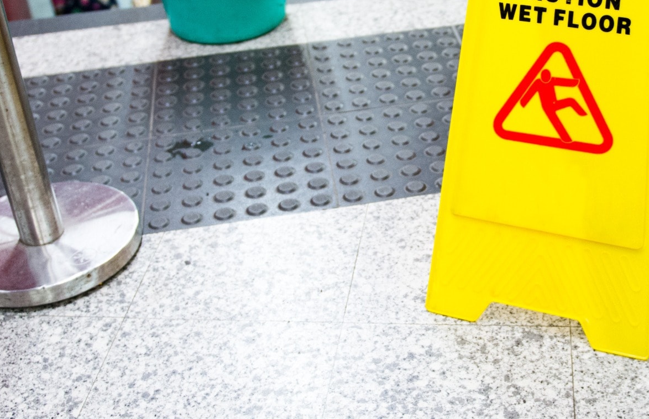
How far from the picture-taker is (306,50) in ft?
11.5

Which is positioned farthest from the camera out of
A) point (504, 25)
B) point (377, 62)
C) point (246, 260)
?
point (377, 62)

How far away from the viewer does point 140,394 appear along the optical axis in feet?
6.90

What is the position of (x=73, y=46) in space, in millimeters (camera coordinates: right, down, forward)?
(-942, -616, 3695)

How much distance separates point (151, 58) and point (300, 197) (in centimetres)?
117

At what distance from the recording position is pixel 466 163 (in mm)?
2087

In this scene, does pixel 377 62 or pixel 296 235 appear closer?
pixel 296 235

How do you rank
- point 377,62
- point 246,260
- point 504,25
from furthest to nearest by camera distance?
point 377,62, point 246,260, point 504,25

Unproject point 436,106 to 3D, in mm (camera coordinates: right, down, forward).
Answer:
(368, -336, 3048)

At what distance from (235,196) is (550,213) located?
103 centimetres

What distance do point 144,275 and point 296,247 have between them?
15.4 inches

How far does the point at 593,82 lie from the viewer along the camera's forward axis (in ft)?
6.30

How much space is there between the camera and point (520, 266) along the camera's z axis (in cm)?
211

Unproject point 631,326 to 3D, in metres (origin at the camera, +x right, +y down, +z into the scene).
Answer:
(0.67, 0.26, 2.00)

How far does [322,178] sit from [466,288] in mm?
735

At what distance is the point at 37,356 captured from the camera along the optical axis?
225 cm

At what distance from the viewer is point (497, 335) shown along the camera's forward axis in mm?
2133

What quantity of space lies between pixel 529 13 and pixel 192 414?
1106 millimetres

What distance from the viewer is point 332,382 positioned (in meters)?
2.05

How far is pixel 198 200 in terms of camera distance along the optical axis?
2.73m

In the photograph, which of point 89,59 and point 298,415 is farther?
point 89,59

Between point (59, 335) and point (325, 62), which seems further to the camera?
point (325, 62)

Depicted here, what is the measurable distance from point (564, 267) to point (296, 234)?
0.77 meters
